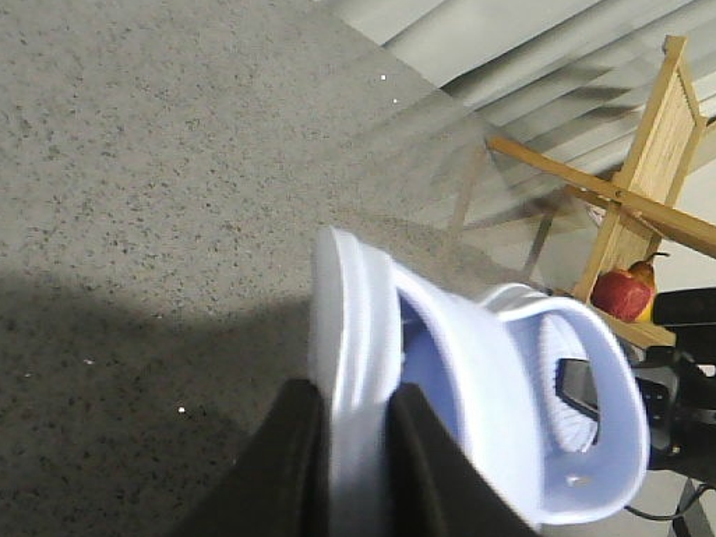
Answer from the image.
measured depth of the surface at 176,247 ... 13.3 inches
depth order the surface at 471,500 vs the surface at 433,144 - farther ... the surface at 433,144
farther from camera (the surface at 99,176 vs the surface at 565,533) ... the surface at 565,533
the surface at 268,39 depth (from camera) ... 20.1 inches
the surface at 274,82 observed depth ... 19.3 inches
measured distance the surface at 268,39 to the surface at 565,533 ... 19.9 inches
direct distance the surface at 99,176–the surface at 176,247 ... 2.0 inches
